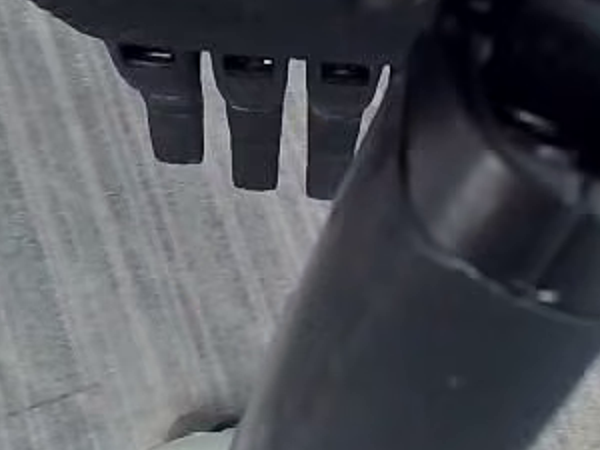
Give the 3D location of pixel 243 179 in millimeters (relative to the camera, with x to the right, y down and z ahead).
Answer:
(-16, -13, 175)

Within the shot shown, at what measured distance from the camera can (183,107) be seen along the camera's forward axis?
0.13 metres

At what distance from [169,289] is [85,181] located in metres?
0.14

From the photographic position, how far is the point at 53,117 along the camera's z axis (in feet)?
2.13

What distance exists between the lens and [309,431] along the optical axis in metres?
0.07

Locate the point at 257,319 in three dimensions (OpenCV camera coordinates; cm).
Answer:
(-4.4, 9.6, 63.2)

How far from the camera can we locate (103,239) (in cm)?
62.8

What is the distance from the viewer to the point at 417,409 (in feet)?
0.20

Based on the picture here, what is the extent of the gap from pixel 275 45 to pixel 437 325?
0.04 metres

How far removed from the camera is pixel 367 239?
0.06m

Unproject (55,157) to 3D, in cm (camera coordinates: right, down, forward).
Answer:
(-24.7, -7.0, 63.9)

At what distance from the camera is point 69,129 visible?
2.128 ft

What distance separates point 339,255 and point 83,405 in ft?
1.93

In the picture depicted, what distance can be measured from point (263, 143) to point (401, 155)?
98mm

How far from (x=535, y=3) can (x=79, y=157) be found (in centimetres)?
64.5

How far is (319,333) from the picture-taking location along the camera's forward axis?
67mm

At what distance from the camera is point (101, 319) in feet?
2.00
